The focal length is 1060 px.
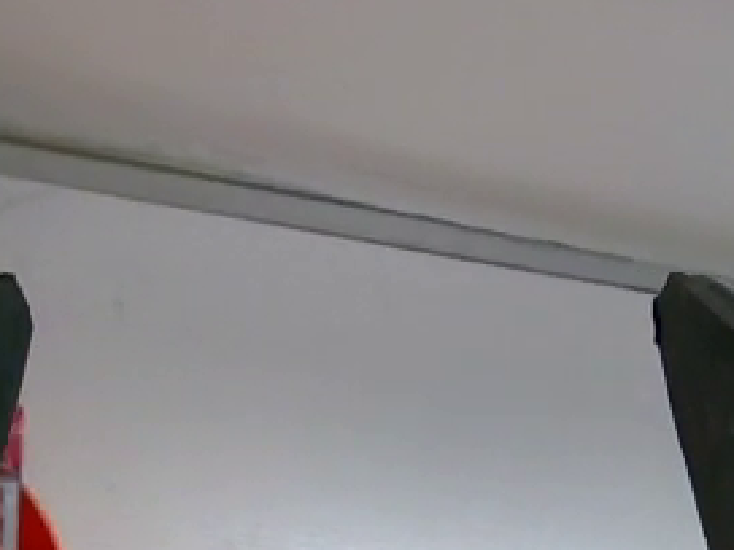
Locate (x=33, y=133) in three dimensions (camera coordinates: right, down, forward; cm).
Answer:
(-19.1, -8.2, 60.3)

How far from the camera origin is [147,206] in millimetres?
591

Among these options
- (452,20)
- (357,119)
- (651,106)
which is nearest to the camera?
(452,20)

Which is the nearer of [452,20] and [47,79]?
[452,20]

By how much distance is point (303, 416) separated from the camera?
567 mm

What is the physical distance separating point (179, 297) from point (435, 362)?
0.483 ft

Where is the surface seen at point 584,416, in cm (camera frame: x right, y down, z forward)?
(12.5, 8.1, 61.7)

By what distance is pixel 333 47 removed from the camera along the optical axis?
51.2 cm

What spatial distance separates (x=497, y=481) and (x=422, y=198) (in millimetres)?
172

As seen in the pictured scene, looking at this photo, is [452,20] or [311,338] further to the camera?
[311,338]

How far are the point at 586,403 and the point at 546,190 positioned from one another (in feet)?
0.414

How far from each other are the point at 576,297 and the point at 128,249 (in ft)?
0.883

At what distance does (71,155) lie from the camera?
60.0cm

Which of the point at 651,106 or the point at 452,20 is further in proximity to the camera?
the point at 651,106

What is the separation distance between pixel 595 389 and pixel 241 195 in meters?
0.236

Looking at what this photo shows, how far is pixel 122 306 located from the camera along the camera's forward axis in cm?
56.3

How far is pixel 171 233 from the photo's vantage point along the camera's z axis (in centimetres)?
58.8

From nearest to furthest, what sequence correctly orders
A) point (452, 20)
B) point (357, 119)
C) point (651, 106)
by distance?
point (452, 20) < point (651, 106) < point (357, 119)

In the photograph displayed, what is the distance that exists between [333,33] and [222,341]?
0.177 metres

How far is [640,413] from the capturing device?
629mm

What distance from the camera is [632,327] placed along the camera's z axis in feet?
2.139

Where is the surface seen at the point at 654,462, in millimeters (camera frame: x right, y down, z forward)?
(166, 107, 618)

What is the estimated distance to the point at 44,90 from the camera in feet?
1.848
